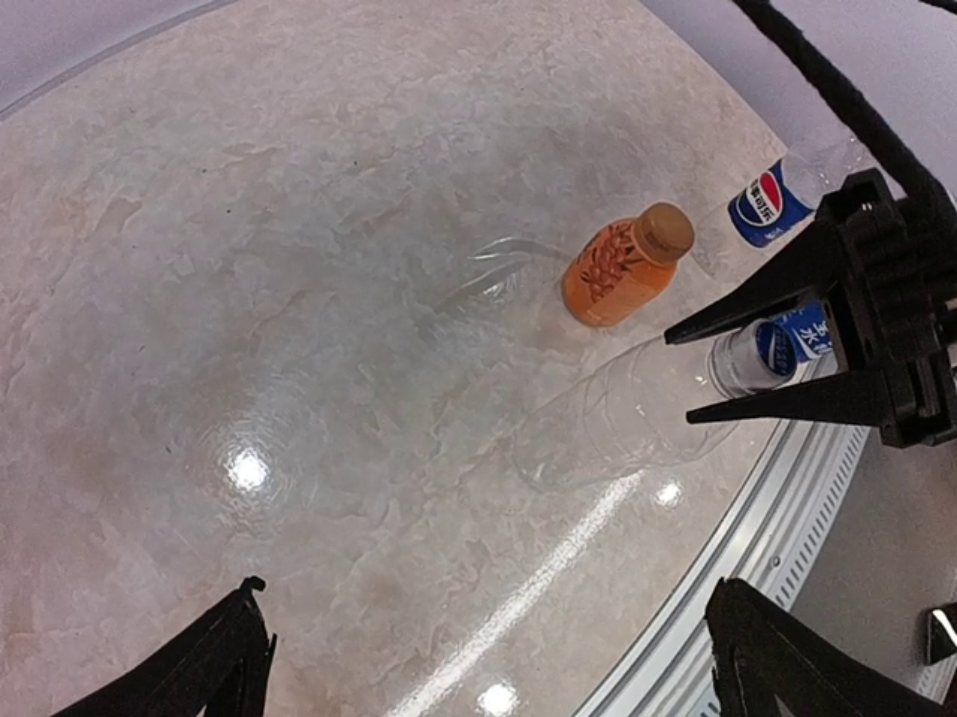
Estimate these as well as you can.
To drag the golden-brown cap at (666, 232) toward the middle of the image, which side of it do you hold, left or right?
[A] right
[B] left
[B] left
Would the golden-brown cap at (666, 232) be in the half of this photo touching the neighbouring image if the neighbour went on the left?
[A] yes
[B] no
[B] no
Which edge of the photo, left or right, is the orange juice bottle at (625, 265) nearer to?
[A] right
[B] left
[A] right
